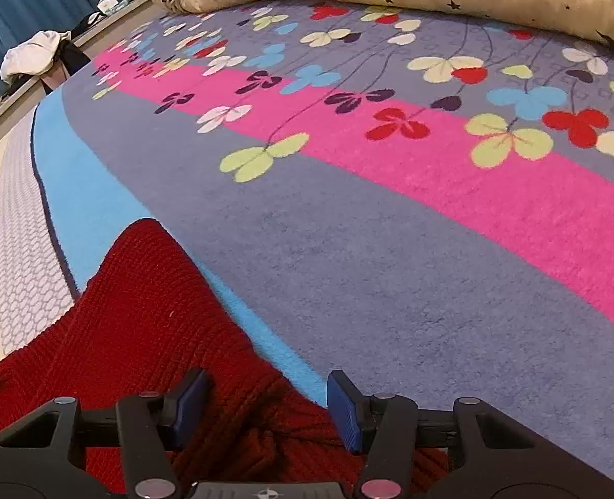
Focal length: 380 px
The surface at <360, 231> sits 9.4 inches from the camera.
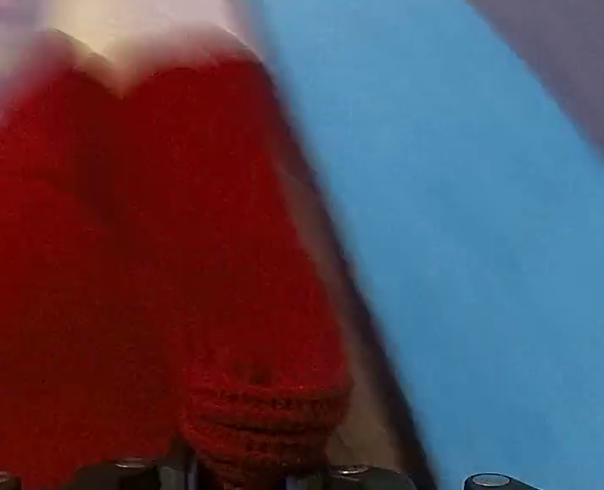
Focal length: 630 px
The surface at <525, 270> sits 7.8 inches from the camera.
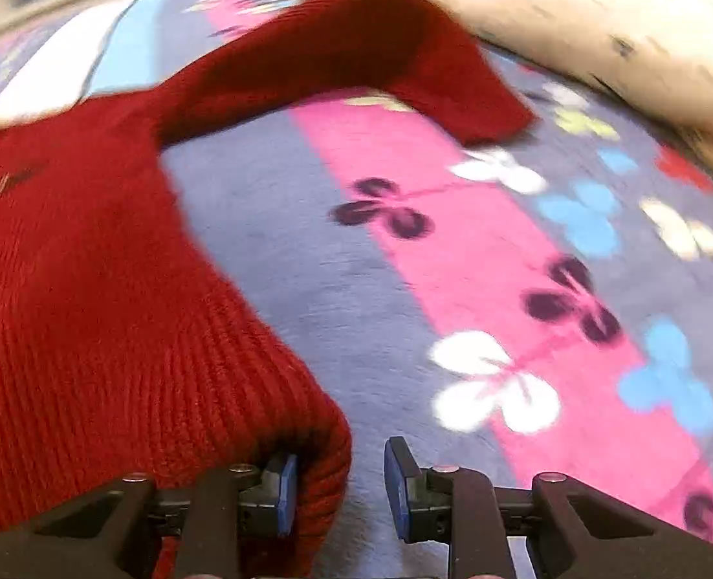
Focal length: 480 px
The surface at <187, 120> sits 14.4 inches from the camera.
